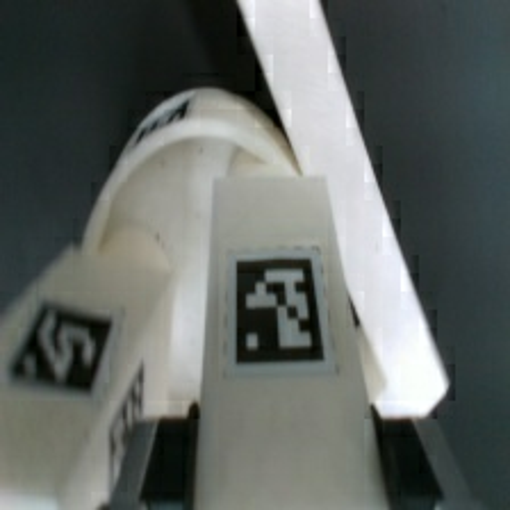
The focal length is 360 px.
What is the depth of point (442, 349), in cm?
18.9
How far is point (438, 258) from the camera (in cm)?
17.5
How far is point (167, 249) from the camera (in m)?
0.159
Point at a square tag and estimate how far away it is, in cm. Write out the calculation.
Location: (67, 349)
Edges: (26, 341), (106, 358)
Apparent size = sqrt((106 - 26)^2 + (358 - 341)^2) = 82 px
Real size: about 2.4 cm
Depth = focal length * real size / apparent size = 360 * 2.4 / 82 = 10.5 cm
